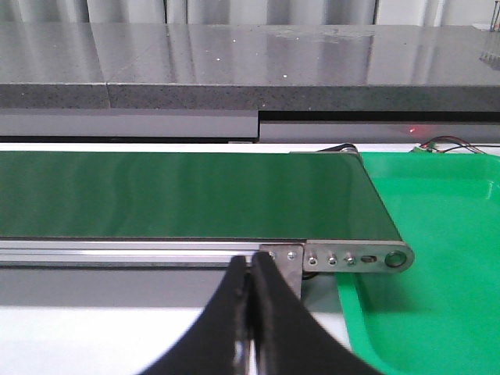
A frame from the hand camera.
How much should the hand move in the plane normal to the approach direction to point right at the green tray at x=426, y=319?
138 millimetres right and 140 millimetres down
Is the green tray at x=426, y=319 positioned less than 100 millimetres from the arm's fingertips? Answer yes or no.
No
